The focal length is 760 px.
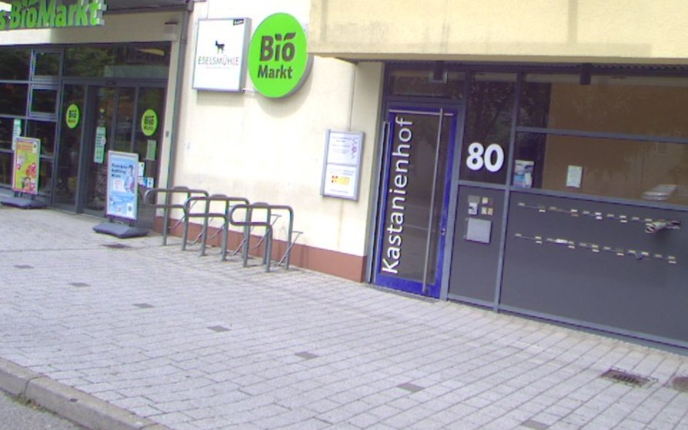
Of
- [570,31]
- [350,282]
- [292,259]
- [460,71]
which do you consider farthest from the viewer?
[292,259]

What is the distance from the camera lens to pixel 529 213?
8199mm

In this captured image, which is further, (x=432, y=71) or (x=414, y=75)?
(x=414, y=75)

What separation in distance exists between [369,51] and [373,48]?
7 cm

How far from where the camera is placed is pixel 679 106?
8665 mm

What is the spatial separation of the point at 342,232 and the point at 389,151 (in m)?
1.17

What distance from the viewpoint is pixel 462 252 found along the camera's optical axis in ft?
28.7

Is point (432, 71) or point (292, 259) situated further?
point (292, 259)

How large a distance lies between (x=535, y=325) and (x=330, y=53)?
372 centimetres

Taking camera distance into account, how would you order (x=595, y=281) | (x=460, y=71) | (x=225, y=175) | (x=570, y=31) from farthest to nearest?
1. (x=225, y=175)
2. (x=460, y=71)
3. (x=595, y=281)
4. (x=570, y=31)

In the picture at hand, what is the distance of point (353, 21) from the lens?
8541mm

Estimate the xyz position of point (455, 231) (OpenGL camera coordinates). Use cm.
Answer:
(131, -18, -877)

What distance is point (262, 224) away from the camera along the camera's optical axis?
34.5 feet

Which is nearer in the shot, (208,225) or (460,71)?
(460,71)

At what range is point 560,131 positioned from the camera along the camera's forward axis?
31.3 ft

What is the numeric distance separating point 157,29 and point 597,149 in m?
6.92

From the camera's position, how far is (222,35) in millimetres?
10899

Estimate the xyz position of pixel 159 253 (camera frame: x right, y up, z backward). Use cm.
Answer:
(-243, -49, -1032)

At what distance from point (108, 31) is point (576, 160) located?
7931 mm

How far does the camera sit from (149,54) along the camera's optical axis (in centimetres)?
1464

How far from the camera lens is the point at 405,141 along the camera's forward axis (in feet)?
30.1

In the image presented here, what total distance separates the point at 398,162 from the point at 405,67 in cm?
112

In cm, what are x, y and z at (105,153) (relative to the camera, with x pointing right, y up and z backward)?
(-404, 102, -1321)
